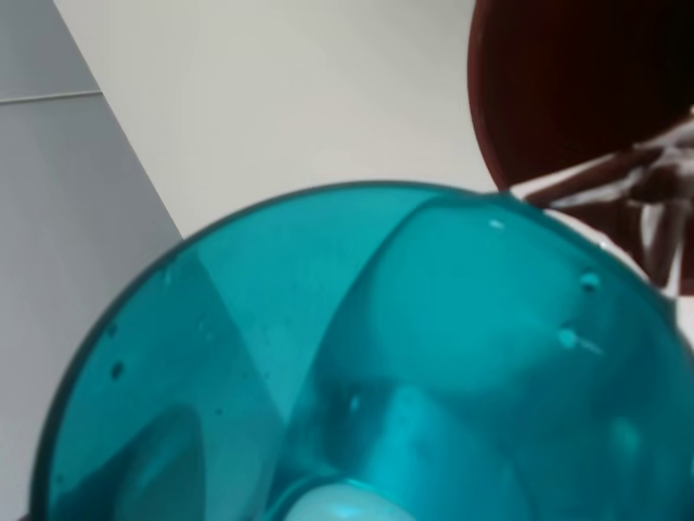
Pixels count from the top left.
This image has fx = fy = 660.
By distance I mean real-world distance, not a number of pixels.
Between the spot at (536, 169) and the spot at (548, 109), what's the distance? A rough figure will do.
Best guess: 15 mm.
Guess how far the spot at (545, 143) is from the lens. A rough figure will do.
Its depth is about 148 mm.
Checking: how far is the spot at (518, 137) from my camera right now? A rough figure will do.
The spot at (518, 137) sits about 143 mm away.
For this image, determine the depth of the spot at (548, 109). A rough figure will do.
Roughly 149 mm from the viewpoint.
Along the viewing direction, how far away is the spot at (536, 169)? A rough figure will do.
144 mm or so.
